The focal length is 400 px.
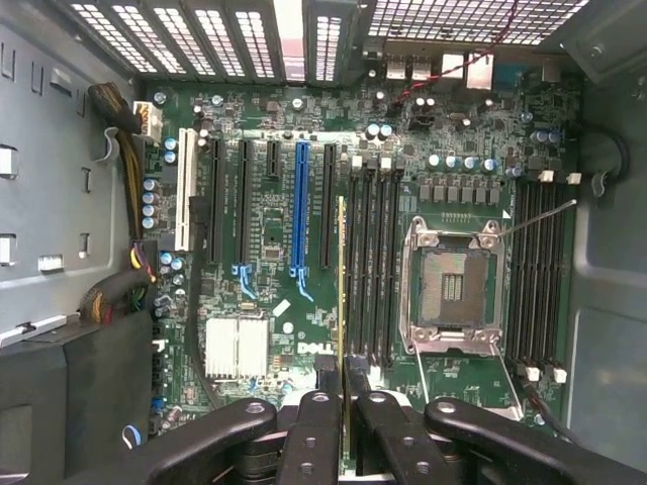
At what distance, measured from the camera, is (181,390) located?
0.296m

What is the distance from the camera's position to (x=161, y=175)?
28.9 centimetres

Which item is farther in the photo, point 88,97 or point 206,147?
point 206,147

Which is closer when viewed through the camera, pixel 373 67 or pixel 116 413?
pixel 116 413

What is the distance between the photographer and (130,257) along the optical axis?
0.263 meters

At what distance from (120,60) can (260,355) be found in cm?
22.0

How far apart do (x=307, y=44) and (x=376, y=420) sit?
0.206 m

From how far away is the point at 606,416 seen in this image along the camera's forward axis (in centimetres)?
26.2

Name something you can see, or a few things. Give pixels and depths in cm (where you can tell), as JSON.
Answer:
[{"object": "ram", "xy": [342, 273]}, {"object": "motherboard", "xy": [274, 232], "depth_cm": 29.4}, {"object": "empty processor socket", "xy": [452, 288], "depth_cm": 29.6}]

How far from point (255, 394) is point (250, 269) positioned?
0.094 metres

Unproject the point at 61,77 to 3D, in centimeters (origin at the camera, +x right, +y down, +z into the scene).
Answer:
(-13.6, -8.9, 20.4)

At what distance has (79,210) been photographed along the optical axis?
22.7cm

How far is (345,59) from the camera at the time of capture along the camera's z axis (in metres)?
0.245

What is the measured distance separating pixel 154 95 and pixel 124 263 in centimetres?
12.4

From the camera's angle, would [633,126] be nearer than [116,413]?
No

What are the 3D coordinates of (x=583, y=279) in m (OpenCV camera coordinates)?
(0.193, 0.024, 0.290)

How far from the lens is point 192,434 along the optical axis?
8.7 cm

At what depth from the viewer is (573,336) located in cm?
29.5
